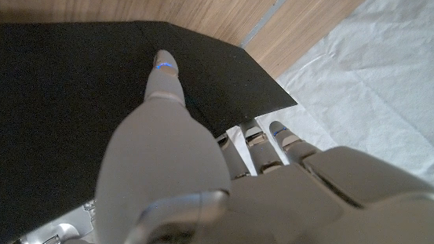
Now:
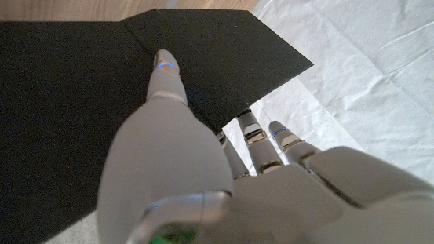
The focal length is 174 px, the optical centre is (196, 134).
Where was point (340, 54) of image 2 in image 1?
[387, 127]
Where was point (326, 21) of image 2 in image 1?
[370, 91]
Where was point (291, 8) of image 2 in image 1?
[331, 73]
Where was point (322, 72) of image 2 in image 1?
[366, 142]
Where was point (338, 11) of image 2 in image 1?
[385, 83]
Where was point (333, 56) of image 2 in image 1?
[379, 128]
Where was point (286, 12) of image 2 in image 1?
[325, 76]
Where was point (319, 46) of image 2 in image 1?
[363, 115]
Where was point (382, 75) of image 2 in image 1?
out of view
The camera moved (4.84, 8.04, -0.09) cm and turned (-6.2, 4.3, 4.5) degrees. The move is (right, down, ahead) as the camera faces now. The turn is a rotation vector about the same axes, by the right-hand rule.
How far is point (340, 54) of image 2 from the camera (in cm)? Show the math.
Match in image 1: (387, 127)
Lens distortion: small, but non-square pixels can throw off triangulation
Estimated depth ≈ 39.5 cm
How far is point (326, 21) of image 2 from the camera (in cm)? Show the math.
Match in image 1: (370, 91)
Lens distortion: small, but non-square pixels can throw off triangulation
Estimated depth ≈ 39.9 cm
